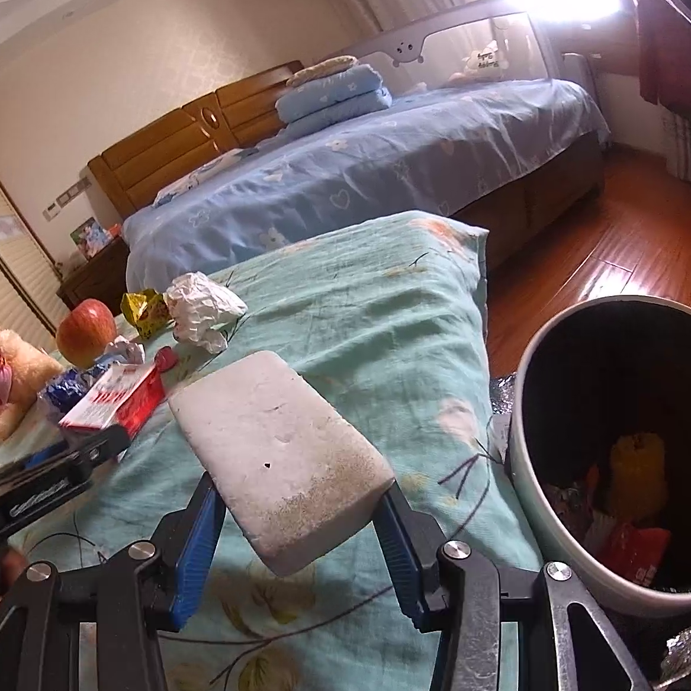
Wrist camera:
### Not the length, the width: how wide is the white foam block near (282, 448)? In cm, please. Roughly is fine.
Best guess: 5cm.

### What is the Euclidean distance between the white bin near (525, 454) and the white foam block near (282, 448)? In cm, please. Roughly is fine.
Straight line: 11cm.

### Is the white bin near (525, 454) or the blue bed near (377, 170) the nearer one?
The white bin, by the look of it.

